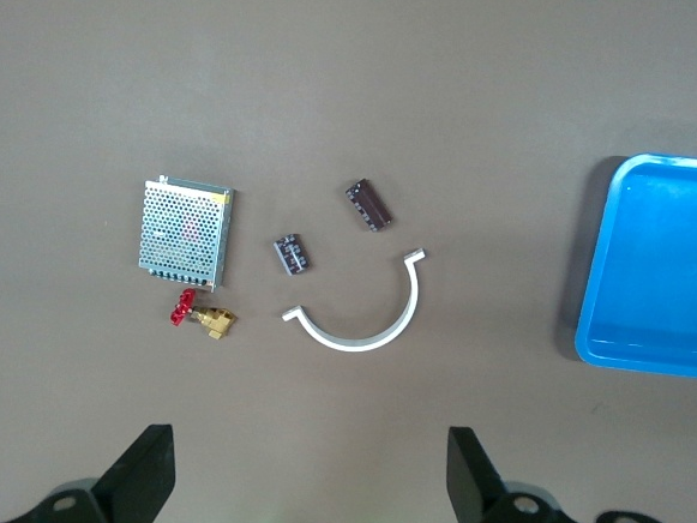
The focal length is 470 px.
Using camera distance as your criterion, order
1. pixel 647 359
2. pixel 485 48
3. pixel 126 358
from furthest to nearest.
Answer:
pixel 126 358 > pixel 647 359 > pixel 485 48

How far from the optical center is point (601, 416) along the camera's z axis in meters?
0.64

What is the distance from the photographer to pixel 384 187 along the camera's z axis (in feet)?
1.93

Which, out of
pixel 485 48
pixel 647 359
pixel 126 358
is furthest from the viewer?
pixel 126 358

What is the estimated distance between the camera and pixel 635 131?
0.56 m

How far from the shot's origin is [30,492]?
2.259 ft

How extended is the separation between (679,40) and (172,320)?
27.24 inches

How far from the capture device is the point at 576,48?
551mm

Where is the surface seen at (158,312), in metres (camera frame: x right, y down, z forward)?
(-0.260, 0.070, 0.628)

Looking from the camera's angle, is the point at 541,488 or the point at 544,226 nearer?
the point at 544,226

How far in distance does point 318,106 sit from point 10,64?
0.39 metres

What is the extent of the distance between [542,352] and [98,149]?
2.092ft

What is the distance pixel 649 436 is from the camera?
0.64m

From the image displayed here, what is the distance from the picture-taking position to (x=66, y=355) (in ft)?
2.12

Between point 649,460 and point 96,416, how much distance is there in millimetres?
792

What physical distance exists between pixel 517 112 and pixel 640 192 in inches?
7.13

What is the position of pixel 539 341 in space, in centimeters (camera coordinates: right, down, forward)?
(25.3, 10.6, 61.8)

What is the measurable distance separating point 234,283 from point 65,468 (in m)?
0.40

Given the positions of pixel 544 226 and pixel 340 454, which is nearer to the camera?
pixel 544 226

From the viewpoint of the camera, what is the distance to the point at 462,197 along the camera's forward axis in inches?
23.09

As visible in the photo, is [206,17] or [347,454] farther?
[347,454]

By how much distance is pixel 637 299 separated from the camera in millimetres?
600

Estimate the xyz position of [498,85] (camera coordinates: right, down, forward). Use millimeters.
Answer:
(178, -209, 561)
